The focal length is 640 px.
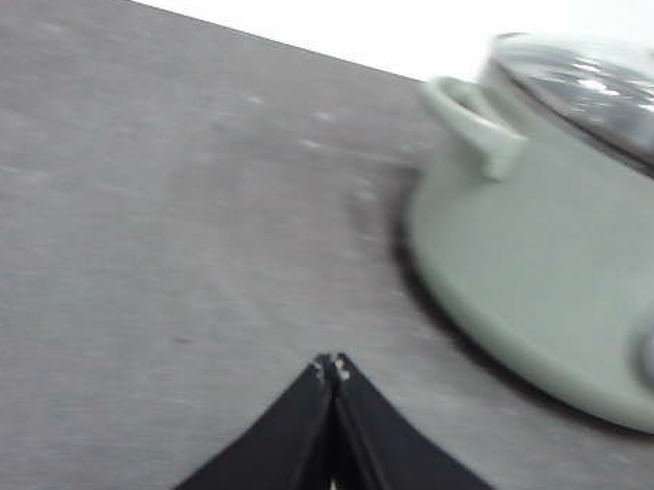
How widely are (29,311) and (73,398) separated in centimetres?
5.4

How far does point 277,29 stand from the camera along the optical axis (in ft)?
2.514

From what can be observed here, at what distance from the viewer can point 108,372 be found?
27.6 centimetres

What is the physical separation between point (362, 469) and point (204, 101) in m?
0.493

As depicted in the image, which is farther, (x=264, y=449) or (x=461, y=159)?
(x=461, y=159)

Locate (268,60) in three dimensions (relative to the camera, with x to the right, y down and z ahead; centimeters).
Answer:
(-6.1, -19.5, 68.2)

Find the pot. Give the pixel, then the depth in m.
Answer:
[576, 259], 0.300 m

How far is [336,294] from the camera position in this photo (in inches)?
14.68

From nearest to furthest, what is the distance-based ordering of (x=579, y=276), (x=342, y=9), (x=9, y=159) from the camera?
(x=579, y=276) → (x=9, y=159) → (x=342, y=9)

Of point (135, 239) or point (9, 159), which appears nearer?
point (135, 239)

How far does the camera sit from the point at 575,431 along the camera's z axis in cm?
33.4

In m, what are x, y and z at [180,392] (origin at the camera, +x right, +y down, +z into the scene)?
(-0.063, 0.064, 0.280)

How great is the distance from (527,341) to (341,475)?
9.46 inches

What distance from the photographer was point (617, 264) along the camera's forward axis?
289 millimetres

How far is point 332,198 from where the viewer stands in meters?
0.470

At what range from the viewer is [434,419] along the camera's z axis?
0.312 meters

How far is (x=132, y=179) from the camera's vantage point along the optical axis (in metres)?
0.409

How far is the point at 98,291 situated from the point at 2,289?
42mm
